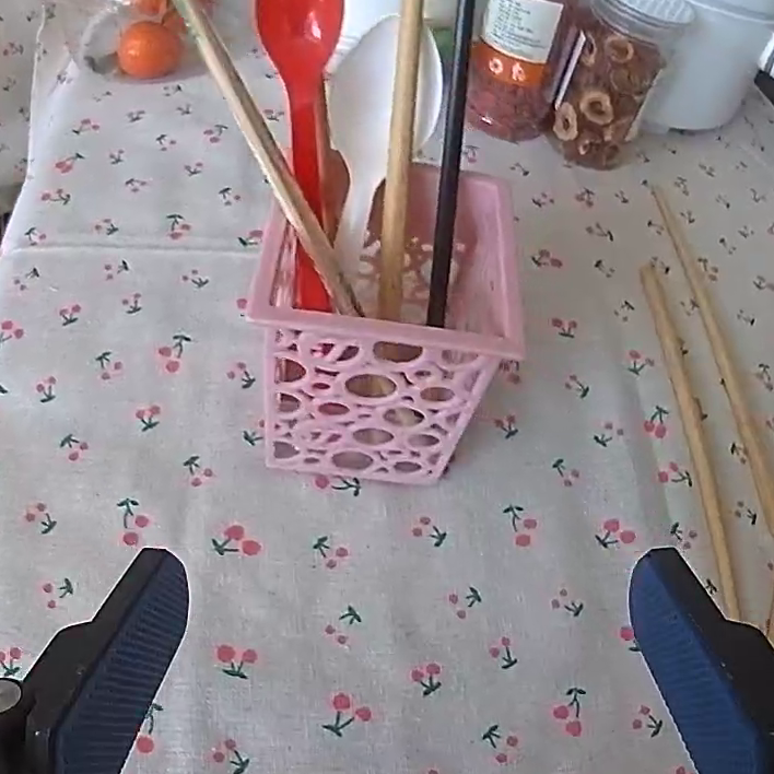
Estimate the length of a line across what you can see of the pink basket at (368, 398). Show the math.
Real size ≈ 7.3 cm
Edges: (266, 337), (522, 315)
Apparent size = sqrt((522 - 266)^2 + (337 - 315)^2) = 257 px
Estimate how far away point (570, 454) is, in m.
0.287
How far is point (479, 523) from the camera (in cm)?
26.1
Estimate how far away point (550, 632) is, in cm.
23.9
